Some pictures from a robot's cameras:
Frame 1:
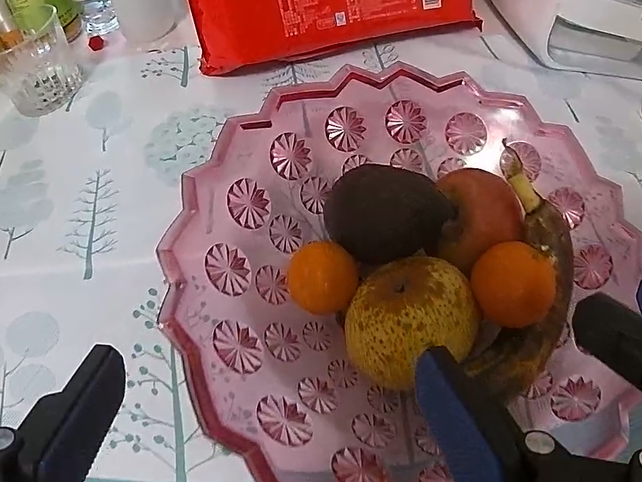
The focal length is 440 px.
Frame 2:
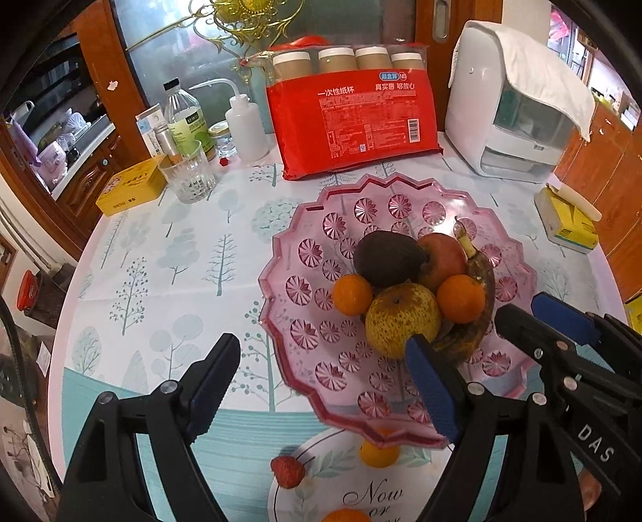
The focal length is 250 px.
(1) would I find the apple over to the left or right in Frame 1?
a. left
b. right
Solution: b
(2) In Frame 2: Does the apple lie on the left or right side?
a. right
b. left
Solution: a
